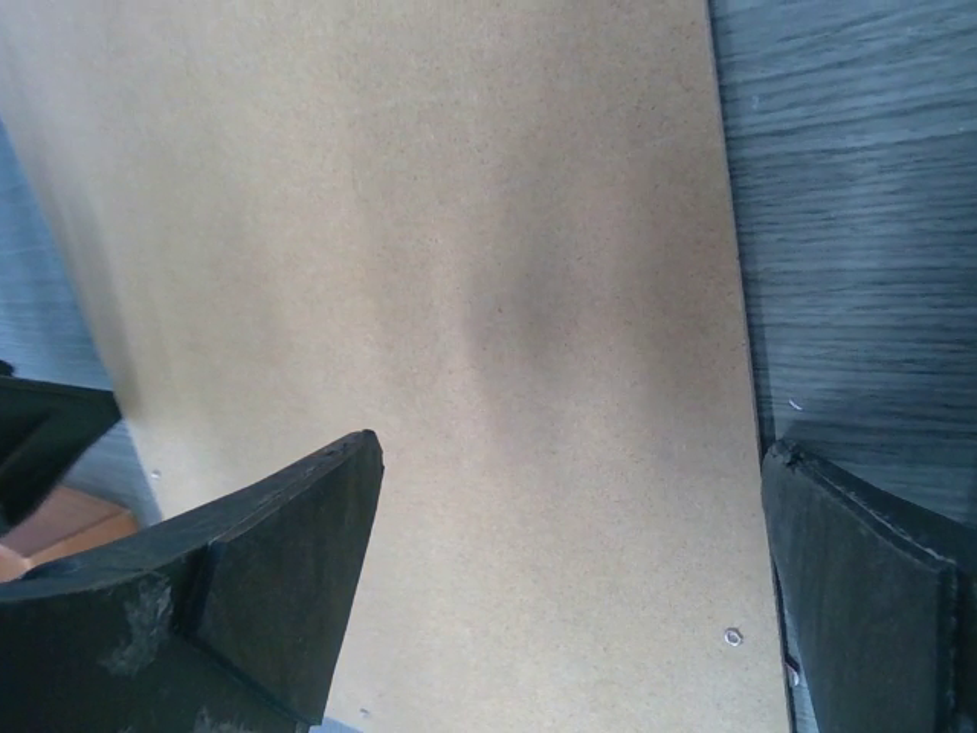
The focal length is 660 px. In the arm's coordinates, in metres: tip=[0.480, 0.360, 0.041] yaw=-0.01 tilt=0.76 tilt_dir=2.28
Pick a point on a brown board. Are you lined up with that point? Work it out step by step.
Brown board: pixel (385, 197)
Spot straight below the gripper: (612, 424)
Offset right in the picture ≈ -0.069 m
Offset up in the picture ≈ 0.053 m
Picture right, in the arm's axes = (cos(yaw), sin(yaw)) = (cos(-0.01), sin(-0.01)) = (1.000, -0.010)
Picture up, in the arm's axes = (-sin(yaw), cos(yaw)) = (0.010, 1.000)
Move = offset right × picture right + offset up × picture up = -0.069 × (1.000, -0.010) + 0.053 × (0.010, 1.000) = (-0.068, 0.054) m
Goal = tip + move = (0.480, 0.360) + (-0.068, 0.054) = (0.412, 0.414) m
Length of the move = √((-0.068)² + 0.054²) = 0.087 m
Lined up (within 0.02 m)? 0.087 ≥ 0.02, so no
